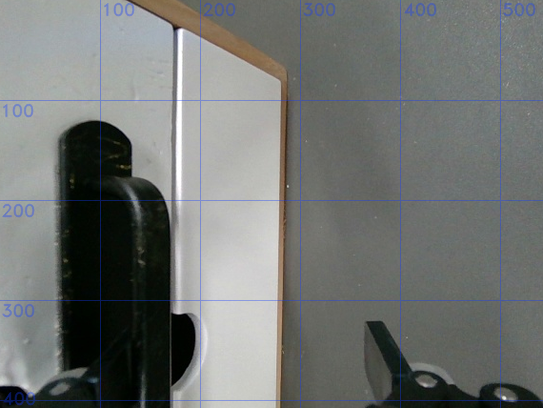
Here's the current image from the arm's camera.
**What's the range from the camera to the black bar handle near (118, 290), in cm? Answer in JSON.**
{"answer_cm": 15.2}

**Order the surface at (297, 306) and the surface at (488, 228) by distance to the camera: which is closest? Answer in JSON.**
{"answer": "surface at (488, 228)"}

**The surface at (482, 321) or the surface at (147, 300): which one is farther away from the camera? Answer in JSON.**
{"answer": "surface at (482, 321)"}

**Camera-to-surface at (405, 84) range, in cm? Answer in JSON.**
{"answer_cm": 23.7}

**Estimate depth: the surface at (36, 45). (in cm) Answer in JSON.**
{"answer_cm": 12.5}

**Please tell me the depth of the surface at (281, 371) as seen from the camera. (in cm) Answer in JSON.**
{"answer_cm": 29.0}

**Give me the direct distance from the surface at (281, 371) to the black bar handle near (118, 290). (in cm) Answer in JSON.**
{"answer_cm": 18.3}

